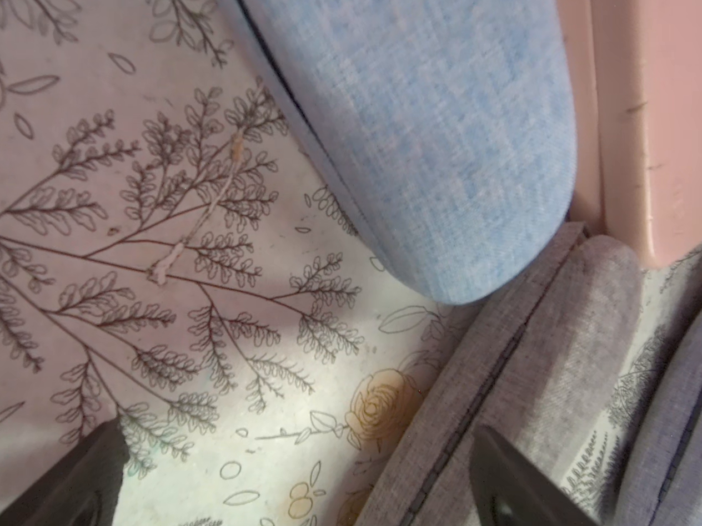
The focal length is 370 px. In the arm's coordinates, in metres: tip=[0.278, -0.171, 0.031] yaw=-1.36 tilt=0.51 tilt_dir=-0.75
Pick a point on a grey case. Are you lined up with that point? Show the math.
Grey case: pixel (507, 372)
Spot straight below the gripper: (278, 388)
Offset right in the image ≈ 0.064 m
Offset up in the image ≈ 0.004 m
Image right, in the arm's axes = (cos(yaw), sin(yaw)) = (cos(-1.36), sin(-1.36)) = (0.209, -0.978)
Image up, in the arm's axes = (-sin(yaw), cos(yaw)) = (0.978, 0.209)
Move = offset right · image right + offset up · image up = 0.064 · (0.209, -0.978) + 0.004 · (0.978, 0.209) = (0.017, -0.062) m
Target = tip + move = (0.278, -0.171) + (0.017, -0.062) = (0.295, -0.233) m
Length of the move = √(0.017² + (-0.062)²) = 0.064 m
Lined up (within 0.02 m)? 0.064 ≥ 0.02, so no
